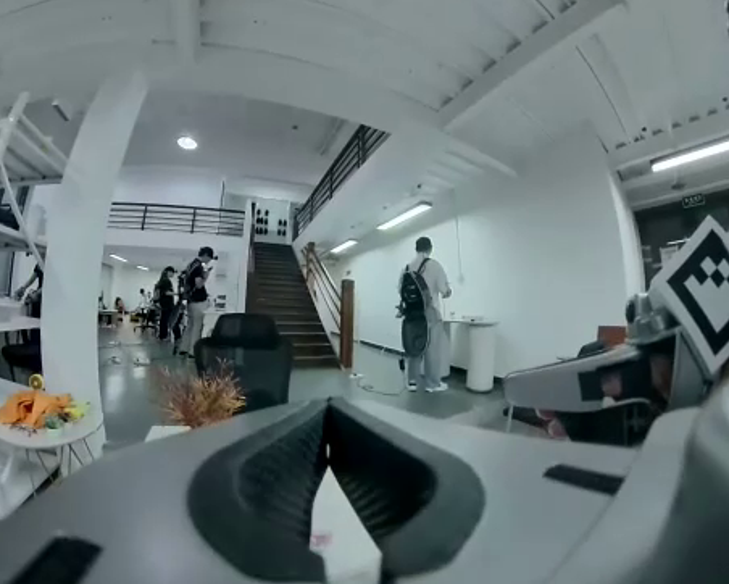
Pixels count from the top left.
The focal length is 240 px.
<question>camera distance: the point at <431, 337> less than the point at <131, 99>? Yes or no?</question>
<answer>no</answer>
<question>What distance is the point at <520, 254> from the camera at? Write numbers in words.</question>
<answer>two hundred sixty-two centimetres</answer>
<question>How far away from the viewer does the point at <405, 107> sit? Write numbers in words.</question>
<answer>one hundred seventy-one centimetres</answer>
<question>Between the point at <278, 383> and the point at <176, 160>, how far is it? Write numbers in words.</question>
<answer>seven hundred one centimetres</answer>
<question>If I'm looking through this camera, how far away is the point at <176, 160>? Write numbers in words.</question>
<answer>four hundred eighty centimetres</answer>
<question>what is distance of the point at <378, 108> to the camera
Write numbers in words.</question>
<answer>one hundred sixty-two centimetres</answer>
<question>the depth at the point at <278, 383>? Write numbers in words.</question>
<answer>one hundred seventeen centimetres</answer>
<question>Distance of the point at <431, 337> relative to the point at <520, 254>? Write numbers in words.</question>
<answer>one hundred forty centimetres</answer>
